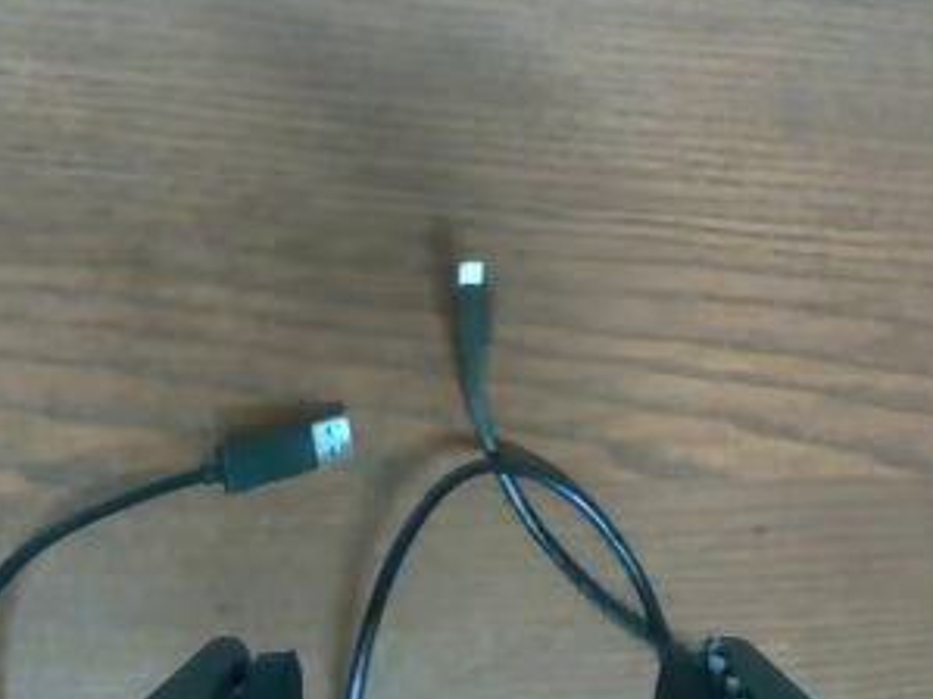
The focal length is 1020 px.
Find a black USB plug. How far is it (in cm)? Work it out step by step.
Position in the image: (269, 457)
Opposite edges: (213, 466), (351, 439)
Size in pixels = √((351 - 213)² + (466 - 439)²) = 141 px
Actual size ≈ 4.0 cm
Distance = focal length × actual size / size in pixels = 1020 × 4.0 / 141 = 28.9 cm
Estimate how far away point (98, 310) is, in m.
0.304
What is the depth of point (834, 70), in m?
0.390
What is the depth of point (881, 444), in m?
0.342
